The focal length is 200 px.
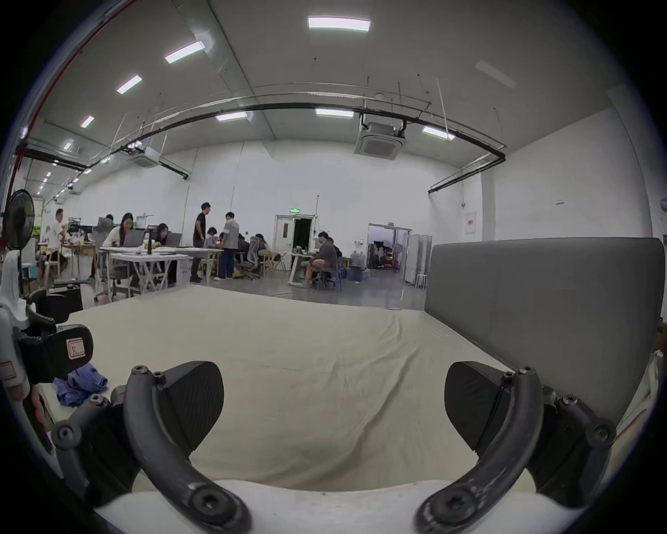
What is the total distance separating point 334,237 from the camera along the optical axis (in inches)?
283.01

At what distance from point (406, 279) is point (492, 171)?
19.619 ft

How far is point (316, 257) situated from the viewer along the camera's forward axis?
4.269 metres

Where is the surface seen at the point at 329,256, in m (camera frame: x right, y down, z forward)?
(-0.091, -0.230, 4.192)

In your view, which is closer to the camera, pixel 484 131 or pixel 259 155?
pixel 484 131

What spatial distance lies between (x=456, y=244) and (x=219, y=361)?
1287 mm

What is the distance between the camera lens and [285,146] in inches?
267.64

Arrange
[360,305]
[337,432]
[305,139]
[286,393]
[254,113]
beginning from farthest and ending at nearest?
[305,139]
[254,113]
[360,305]
[286,393]
[337,432]

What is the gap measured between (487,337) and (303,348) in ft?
2.603

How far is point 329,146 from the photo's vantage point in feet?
22.519

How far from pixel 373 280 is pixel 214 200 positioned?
7.085 m

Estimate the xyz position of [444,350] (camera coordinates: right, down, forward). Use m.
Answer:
(0.478, 0.359, 0.712)

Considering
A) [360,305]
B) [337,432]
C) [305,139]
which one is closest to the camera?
[337,432]

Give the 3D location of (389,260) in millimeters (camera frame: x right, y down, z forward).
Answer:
(2352, -261, 7996)

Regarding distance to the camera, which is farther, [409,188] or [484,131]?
[409,188]

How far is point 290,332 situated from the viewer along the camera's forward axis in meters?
0.838

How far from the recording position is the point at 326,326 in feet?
3.152

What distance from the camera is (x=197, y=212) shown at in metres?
6.828

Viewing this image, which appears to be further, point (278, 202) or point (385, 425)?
point (278, 202)

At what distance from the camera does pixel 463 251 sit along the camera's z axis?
0.935 meters

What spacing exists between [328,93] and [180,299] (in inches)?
163.92

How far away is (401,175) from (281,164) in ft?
15.533

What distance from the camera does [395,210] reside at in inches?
282.33
